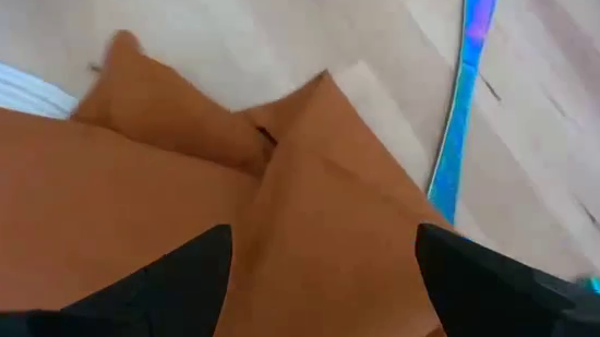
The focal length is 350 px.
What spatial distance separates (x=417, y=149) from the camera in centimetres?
20.1

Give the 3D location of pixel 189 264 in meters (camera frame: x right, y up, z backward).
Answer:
(-0.024, -0.020, -0.074)

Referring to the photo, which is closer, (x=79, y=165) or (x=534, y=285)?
(x=534, y=285)

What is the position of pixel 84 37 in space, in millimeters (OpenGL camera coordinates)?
(-125, 76, -202)

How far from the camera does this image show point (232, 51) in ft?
0.674

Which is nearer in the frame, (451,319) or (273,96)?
(451,319)

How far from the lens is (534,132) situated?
20.7cm

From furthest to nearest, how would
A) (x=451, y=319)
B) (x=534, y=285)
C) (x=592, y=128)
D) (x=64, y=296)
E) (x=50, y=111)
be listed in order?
(x=592, y=128), (x=50, y=111), (x=64, y=296), (x=451, y=319), (x=534, y=285)

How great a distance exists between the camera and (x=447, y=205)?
19.3 centimetres

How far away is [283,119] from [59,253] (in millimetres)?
124

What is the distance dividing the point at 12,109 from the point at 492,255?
0.770 feet

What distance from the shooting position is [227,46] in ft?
0.676

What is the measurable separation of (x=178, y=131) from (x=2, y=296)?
109 millimetres

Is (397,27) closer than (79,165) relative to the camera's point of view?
No

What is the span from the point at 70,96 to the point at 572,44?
11.71 inches

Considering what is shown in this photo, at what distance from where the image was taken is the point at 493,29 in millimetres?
219

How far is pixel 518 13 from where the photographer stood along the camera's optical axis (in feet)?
0.729

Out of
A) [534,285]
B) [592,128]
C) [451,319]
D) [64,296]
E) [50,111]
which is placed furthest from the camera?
[592,128]

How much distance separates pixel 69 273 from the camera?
0.513 ft

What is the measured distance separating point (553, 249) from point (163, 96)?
0.226 meters

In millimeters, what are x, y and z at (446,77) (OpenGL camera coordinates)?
(86, 53, -211)

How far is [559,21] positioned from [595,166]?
0.092 metres

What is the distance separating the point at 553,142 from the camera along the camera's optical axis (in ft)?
0.678
